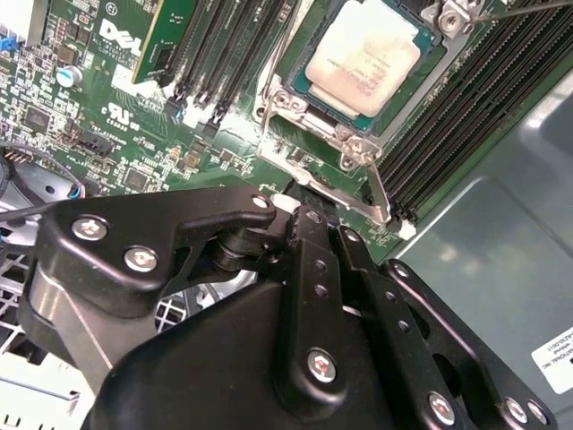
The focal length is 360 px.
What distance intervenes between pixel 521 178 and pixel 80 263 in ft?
0.620

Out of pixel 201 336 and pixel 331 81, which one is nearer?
pixel 201 336

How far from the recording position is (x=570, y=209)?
0.472ft

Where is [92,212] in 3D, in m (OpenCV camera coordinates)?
(-0.040, 0.000, 0.074)

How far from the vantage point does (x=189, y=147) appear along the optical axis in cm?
19.8

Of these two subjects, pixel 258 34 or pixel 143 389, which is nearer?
pixel 143 389

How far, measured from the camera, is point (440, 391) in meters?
0.069

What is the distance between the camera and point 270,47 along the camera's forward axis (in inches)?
6.56

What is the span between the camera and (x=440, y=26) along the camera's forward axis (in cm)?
15.7

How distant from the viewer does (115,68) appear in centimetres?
17.5

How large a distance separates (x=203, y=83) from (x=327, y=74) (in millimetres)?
60

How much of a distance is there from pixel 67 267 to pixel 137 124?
0.473ft

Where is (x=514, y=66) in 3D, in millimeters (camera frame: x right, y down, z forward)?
(111, -71, 170)

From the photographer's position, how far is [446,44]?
0.163 m

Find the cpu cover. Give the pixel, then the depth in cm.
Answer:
(300, 111), 18.0 cm

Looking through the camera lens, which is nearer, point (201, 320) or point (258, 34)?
point (201, 320)

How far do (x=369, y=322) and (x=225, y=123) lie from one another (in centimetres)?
13.7

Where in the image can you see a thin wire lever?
(382, 192)

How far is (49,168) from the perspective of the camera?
206 millimetres
